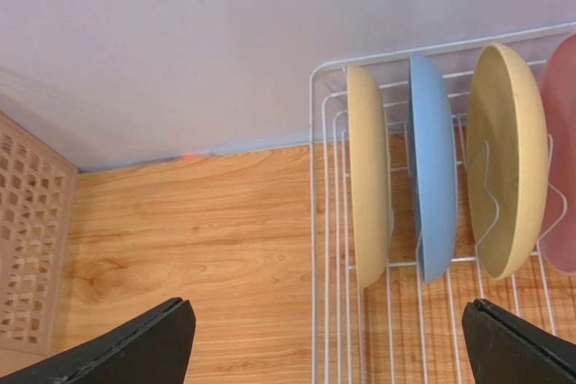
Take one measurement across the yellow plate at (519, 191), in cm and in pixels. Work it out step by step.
True size ≈ 17.4 cm
Edge pixels: (506, 47), (506, 276)
Apparent size = 276 - 47 = 229 px
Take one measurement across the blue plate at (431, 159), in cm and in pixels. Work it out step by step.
True size ≈ 17.5 cm
Edge pixels: (425, 56), (440, 276)
Apparent size = √((440 - 425)² + (276 - 56)²) = 221 px
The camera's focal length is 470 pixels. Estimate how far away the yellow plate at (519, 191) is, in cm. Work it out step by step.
Depth = focal length · true size / apparent size = 470 · 17.4 / 229 = 35.7 cm
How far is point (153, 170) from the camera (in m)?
0.61
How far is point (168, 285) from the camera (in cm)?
55.2
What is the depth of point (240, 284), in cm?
53.5
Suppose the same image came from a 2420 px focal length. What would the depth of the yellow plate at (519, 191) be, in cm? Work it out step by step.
Depth = focal length · true size / apparent size = 2420 · 17.4 / 229 = 183.9 cm
